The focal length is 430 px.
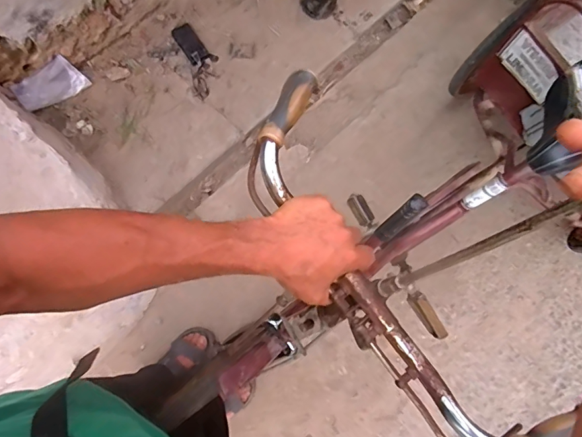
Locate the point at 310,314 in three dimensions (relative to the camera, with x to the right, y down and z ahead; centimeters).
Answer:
(2.9, 13.5, 60.5)

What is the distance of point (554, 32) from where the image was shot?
1214 mm

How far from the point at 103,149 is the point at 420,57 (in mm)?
1251

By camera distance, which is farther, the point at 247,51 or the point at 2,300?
the point at 247,51

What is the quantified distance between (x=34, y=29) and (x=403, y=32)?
1.348 m

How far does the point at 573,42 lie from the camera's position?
1.208 metres

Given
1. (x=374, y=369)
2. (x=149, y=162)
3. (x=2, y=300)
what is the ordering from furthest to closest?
(x=149, y=162), (x=374, y=369), (x=2, y=300)

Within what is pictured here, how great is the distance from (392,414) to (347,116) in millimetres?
1025

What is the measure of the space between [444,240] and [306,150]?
598 millimetres

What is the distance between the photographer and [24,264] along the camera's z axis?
32.2cm

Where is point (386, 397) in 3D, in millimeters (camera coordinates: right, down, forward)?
(302, 567, 1351)

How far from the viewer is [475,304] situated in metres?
1.421

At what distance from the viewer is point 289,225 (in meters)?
0.440

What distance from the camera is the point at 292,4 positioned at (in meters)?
1.738

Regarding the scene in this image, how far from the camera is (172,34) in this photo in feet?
5.407

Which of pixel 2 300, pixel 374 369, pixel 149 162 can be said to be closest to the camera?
pixel 2 300

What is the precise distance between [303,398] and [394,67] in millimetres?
1260

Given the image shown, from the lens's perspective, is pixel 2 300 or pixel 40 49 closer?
pixel 2 300

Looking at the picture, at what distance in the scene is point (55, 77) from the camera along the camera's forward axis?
1.531 m

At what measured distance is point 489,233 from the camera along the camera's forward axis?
1.498 metres

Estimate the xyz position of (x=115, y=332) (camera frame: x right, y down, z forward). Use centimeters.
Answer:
(-53.9, 35.2, 133.0)

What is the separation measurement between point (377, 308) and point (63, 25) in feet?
4.982

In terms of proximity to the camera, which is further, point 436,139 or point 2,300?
point 436,139
